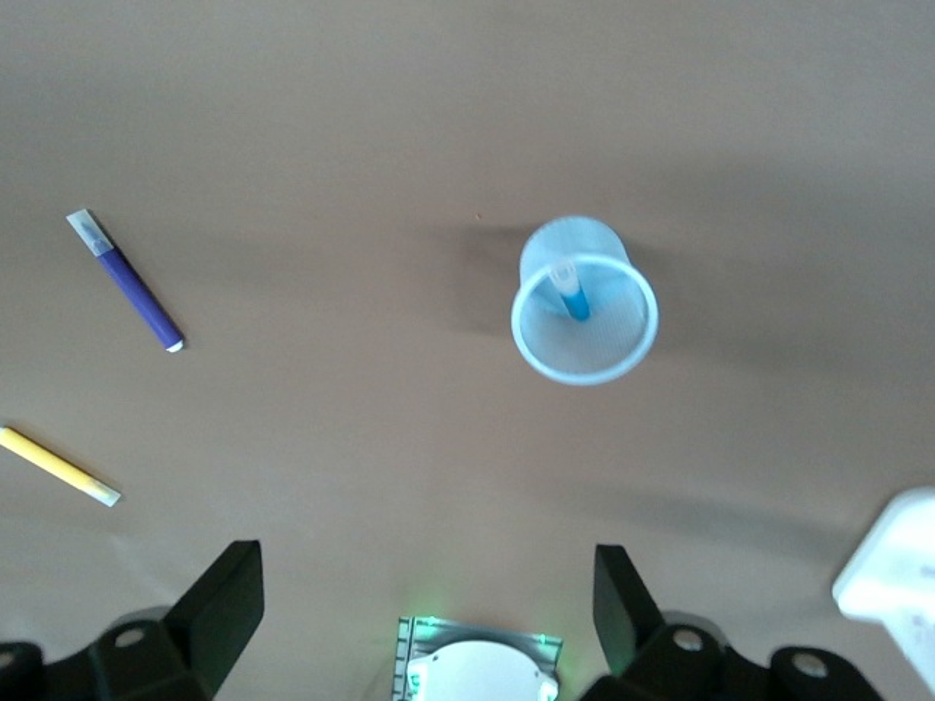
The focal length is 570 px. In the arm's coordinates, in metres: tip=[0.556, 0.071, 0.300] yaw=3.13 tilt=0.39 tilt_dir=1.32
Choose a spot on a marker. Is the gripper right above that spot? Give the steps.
Marker: at (89, 230)
Where the gripper would land: (489, 242)
Error right in the picture ≈ -0.320 m
Error up in the picture ≈ 0.009 m
Picture right, in the arm's axes = (cos(yaw), sin(yaw)) = (cos(3.13), sin(3.13)) = (-1.000, 0.012)
Picture up, in the arm's axes = (-sin(yaw), cos(yaw)) = (-0.012, -1.000)
Move = error right * picture right + error up * picture up = -0.320 * (-1.000, 0.012) + 0.009 * (-0.012, -1.000) = (0.320, -0.013) m
New position = tip + move = (0.556, 0.071) + (0.320, -0.013) = (0.876, 0.058) m
Length of the move = sqrt(0.320^2 + (-0.013)^2) = 0.320 m
Lined up (within 0.02 m)? 0.320 >= 0.02, so no
